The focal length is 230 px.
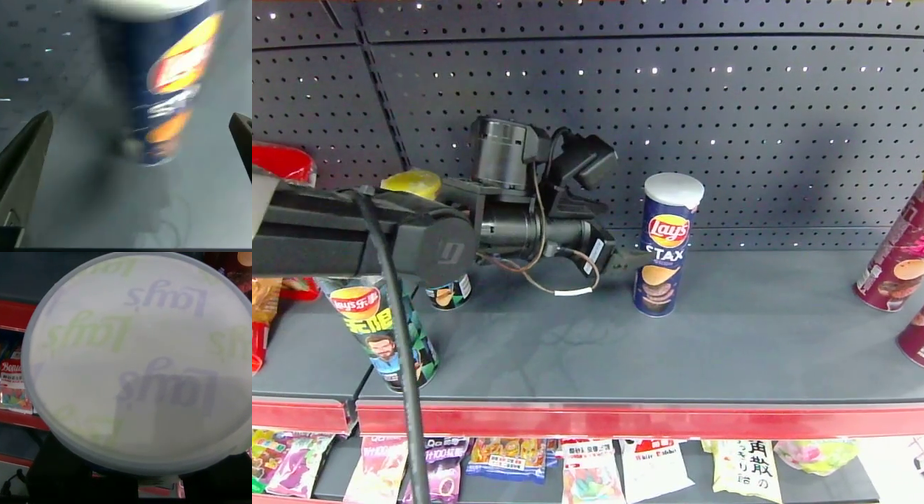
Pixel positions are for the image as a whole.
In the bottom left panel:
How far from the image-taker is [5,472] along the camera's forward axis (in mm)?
1023

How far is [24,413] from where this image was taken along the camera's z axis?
65.0cm

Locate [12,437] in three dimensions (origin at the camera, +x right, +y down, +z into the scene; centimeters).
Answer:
(-50.3, 26.3, 98.9)

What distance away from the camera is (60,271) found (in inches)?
13.87

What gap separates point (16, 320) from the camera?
31.4 centimetres

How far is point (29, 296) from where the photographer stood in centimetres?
30.9

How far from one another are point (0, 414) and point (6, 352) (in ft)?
0.665

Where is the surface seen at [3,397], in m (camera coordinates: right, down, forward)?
(-0.360, 0.057, 0.655)

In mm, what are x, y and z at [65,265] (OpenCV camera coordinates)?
(-98, -181, 363)

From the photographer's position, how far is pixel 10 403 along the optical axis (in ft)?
2.136

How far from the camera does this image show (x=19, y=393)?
659 mm

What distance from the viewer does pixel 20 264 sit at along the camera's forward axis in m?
0.356

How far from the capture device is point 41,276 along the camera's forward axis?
0.340 m
